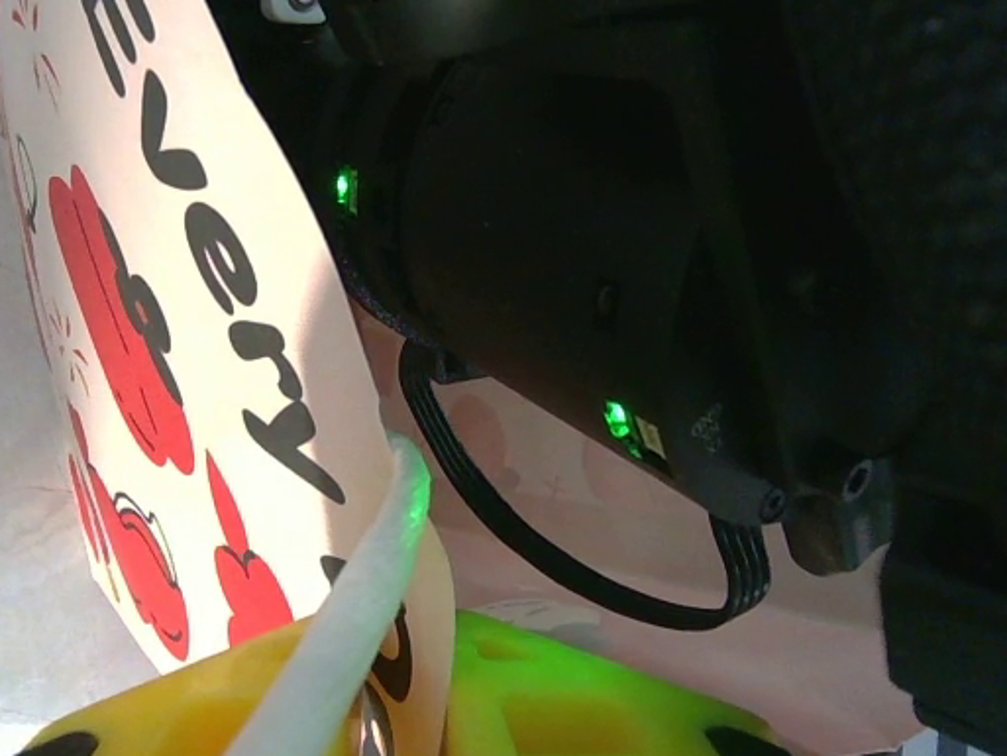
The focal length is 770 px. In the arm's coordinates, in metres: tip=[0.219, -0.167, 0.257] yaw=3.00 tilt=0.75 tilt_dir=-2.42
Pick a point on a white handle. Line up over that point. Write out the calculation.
White handle: pixel (346, 654)
Spot straight below the gripper: (180, 552)
Gap right in the image ≈ -0.017 m, ignoring height (the point only appears right of the landing spot because of the viewpoint)
Gap up in the image ≈ 0.007 m, ignoring height (the point only appears below the landing spot because of the viewpoint)
Image right, in the arm's axes = (cos(yaw), sin(yaw)) = (cos(3.00), sin(3.00)) = (-0.990, 0.141)
Image up, in the arm's axes = (-sin(yaw), cos(yaw)) = (-0.141, -0.990)
Move = gap right × image right + gap up × image up = -0.017 × (-0.990, 0.141) + 0.007 × (-0.141, -0.990) = (0.016, -0.009) m
Target = tip + move = (0.219, -0.167) + (0.016, -0.009) = (0.235, -0.176) m
Length of the move = √(0.016² + (-0.009)²) = 0.018 m
Already lined up (within 0.02 m)? 0.018 < 0.02, so yes
